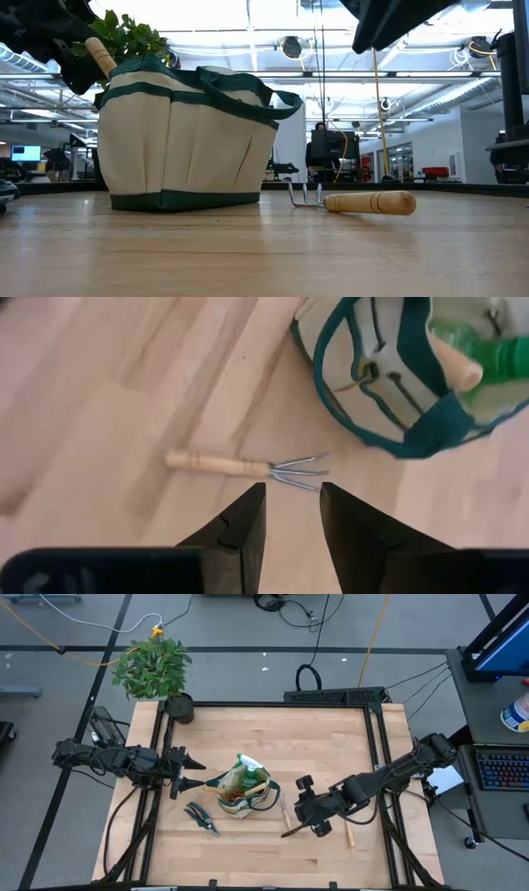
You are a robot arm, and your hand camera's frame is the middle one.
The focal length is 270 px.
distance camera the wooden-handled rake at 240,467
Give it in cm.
24.6 centimetres

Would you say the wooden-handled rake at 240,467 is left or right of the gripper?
left

